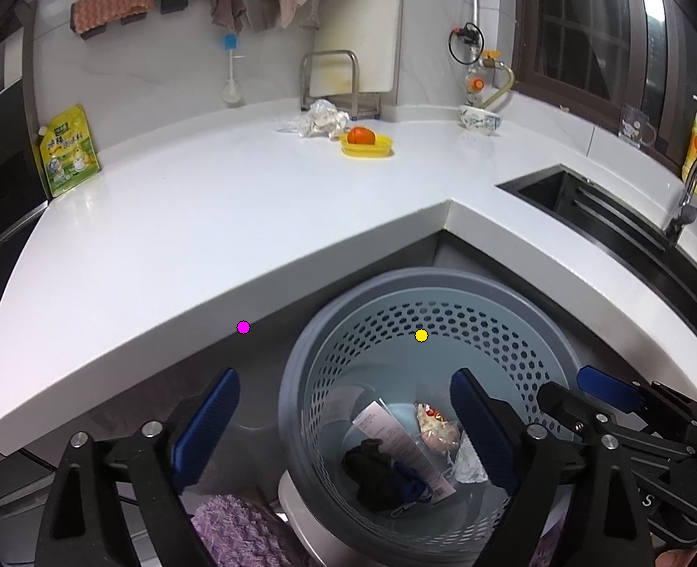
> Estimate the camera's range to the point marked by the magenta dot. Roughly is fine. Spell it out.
Nineteen centimetres
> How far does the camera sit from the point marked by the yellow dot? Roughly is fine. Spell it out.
Thirty-three centimetres
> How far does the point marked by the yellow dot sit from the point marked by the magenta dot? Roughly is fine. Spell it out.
Twenty-one centimetres
